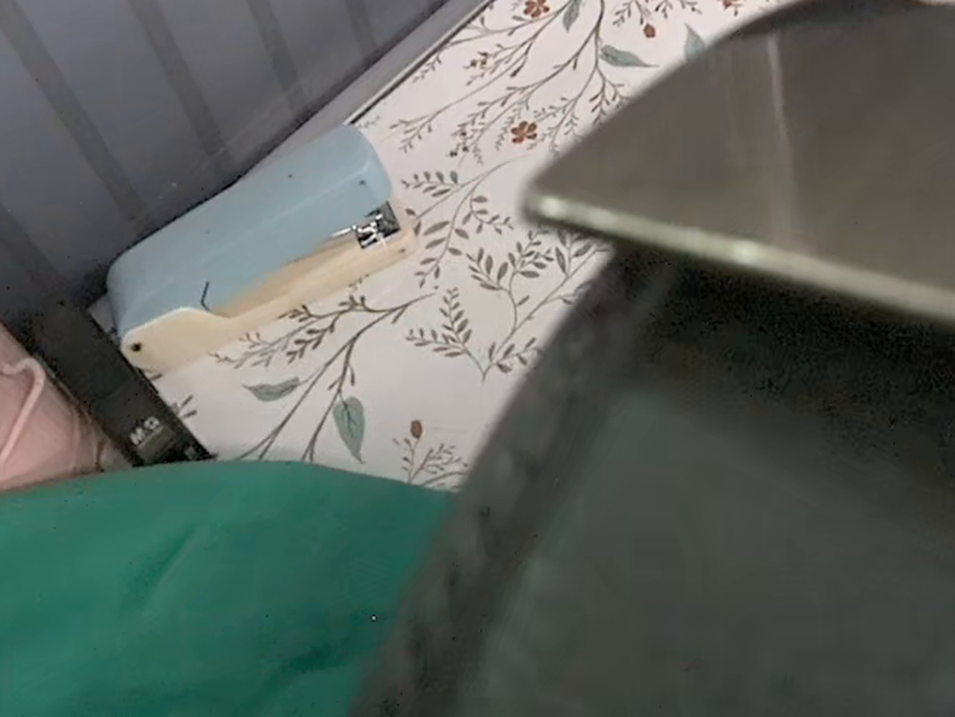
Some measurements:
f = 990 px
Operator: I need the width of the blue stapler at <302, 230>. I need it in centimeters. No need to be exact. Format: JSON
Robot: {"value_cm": 6}
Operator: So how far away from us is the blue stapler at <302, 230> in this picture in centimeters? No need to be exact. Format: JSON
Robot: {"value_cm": 46}
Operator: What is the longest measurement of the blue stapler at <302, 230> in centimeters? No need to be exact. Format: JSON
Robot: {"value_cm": 14}
